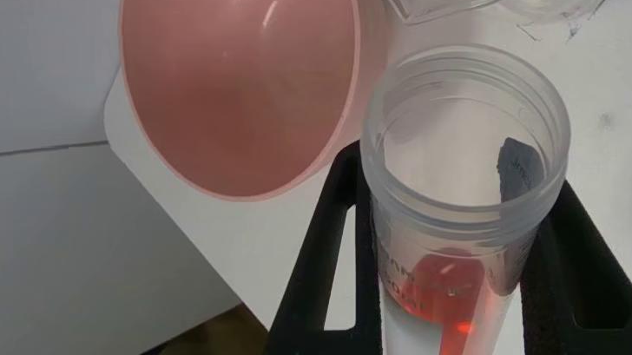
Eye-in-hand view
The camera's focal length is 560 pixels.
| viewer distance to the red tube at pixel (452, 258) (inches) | 3.7 |
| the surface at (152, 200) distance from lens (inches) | 23.1 |
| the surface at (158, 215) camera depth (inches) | 24.3 |
